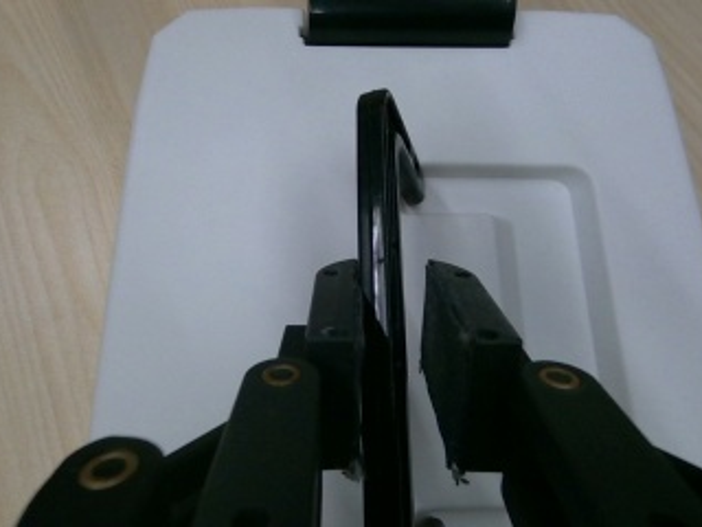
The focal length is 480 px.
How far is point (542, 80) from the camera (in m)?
0.154
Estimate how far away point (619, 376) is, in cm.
12.9
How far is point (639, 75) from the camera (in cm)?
15.5
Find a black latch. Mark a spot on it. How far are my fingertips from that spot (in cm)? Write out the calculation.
Where the fingertips would meet: pixel (381, 290), depth ≈ 11.2 cm
Black latch: pixel (345, 23), depth ≈ 15.1 cm
Ahead = object depth - fingertip depth = 15.1 - 11.2 = 3.9 cm
Right of the fingertips ≈ -0.8 cm
Down from the fingertips ≈ -8.3 cm
Total distance = √(ahead² + right² + down²) = √(3.9² + (-0.8)² + (-8.3)²) = 9.2 cm
